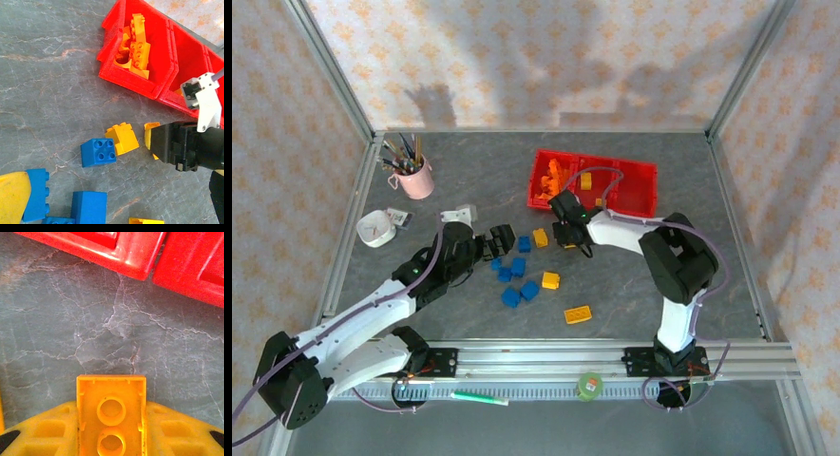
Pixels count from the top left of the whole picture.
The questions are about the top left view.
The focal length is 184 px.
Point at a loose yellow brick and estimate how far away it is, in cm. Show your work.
Location: (121, 138)
Edge pixels: (115, 124), (127, 152)
Apparent size = √((127 − 115)² + (152 − 124)²) = 30 px
True size ≈ 4.4 cm
Distance from the camera = focal length × true size / apparent size = 184 × 4.4 / 30 = 27.0 cm
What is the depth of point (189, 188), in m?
0.350
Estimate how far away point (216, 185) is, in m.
0.088
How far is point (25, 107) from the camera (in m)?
0.239
